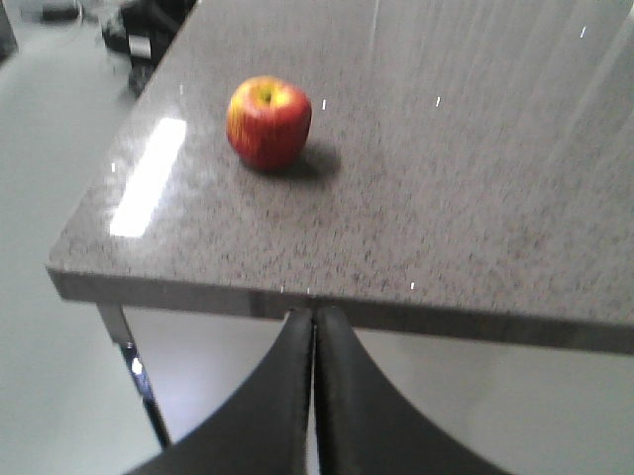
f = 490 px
Estimate depth: the spot at [74, 88]. -> about 209.5 centimetres
Estimate depth: the spot at [389, 159]. -> about 43.6 centimetres
Estimate depth: the spot at [328, 173]. -> about 41.2 centimetres
Estimate depth: the spot at [383, 415]. -> about 7.3 centimetres
Estimate depth: the spot at [93, 445]. -> about 108.5 centimetres
Estimate depth: the spot at [153, 371]. -> about 43.0 centimetres
Checking: how far is the spot at [14, 429] from my camera right now? -> about 108.0 centimetres
Could you work out the distance between the spot at [14, 429] and the spot at [153, 371]? -> about 90.0 centimetres
